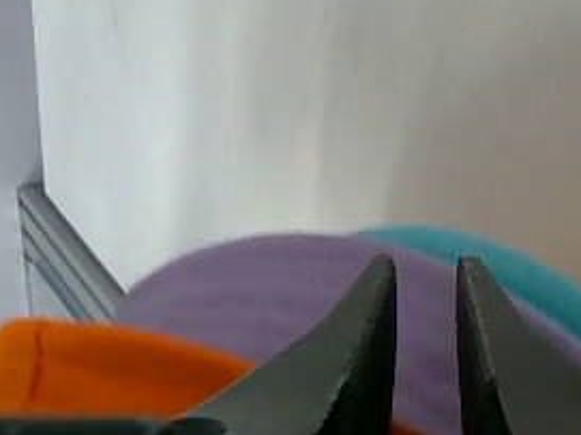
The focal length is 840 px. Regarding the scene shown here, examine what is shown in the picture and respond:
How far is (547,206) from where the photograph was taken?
0.290m

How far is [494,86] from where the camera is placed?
29.4 cm

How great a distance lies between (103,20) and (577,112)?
35.7 cm

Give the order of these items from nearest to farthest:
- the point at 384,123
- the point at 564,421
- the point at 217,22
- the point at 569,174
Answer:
the point at 564,421 → the point at 569,174 → the point at 384,123 → the point at 217,22

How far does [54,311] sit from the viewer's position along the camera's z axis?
30.30 inches

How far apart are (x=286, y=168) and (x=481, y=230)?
5.11 inches

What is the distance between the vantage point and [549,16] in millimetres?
265

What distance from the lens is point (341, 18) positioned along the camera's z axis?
354 mm

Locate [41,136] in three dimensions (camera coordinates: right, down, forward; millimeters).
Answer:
(-196, -67, 699)

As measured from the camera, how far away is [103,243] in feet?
2.135

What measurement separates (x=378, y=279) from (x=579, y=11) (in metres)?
0.167

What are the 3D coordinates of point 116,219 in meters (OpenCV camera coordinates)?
(-0.122, 0.000, 0.617)

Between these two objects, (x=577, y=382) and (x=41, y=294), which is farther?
(x=41, y=294)

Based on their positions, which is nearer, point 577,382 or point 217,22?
point 577,382

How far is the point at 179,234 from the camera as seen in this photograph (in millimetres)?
542

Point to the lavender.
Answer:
(258, 294)

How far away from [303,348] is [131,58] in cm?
44.9

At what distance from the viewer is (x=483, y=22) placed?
0.290 meters
